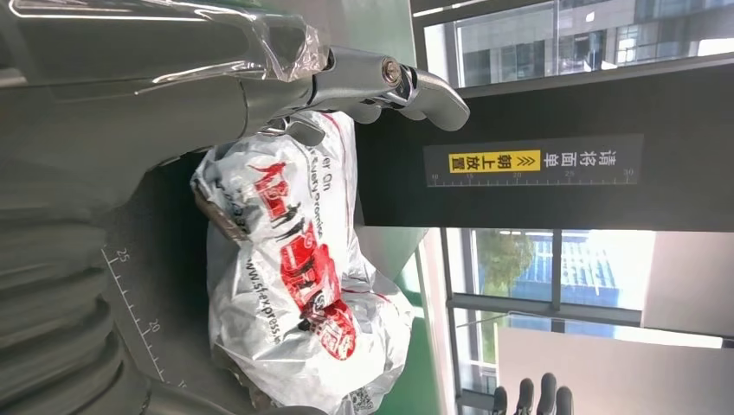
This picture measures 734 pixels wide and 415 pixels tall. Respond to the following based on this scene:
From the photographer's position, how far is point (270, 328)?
0.242m

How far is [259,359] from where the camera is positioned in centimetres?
23.9

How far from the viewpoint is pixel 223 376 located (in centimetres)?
29.3

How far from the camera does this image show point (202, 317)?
0.272 meters

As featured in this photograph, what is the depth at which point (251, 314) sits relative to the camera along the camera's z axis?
0.770 feet
